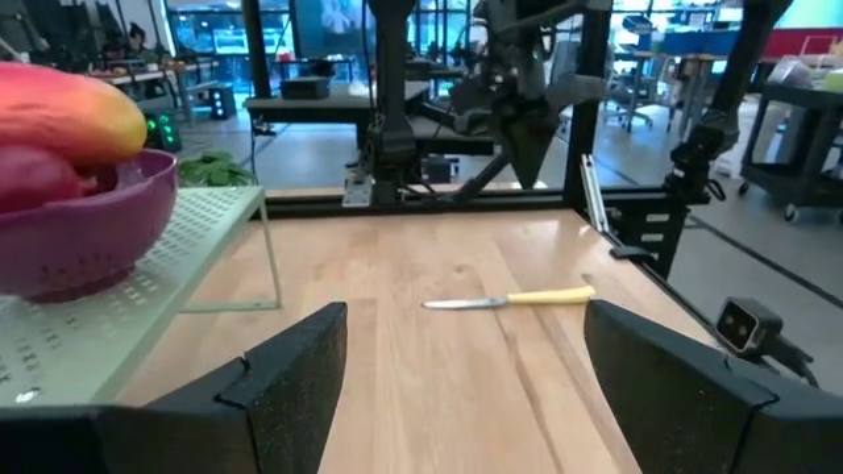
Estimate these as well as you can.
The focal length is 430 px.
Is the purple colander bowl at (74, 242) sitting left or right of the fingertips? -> Left
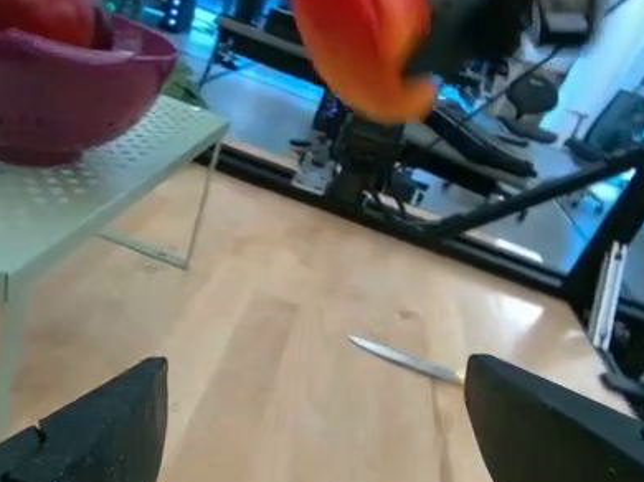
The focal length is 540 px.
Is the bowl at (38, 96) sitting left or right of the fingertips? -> Left
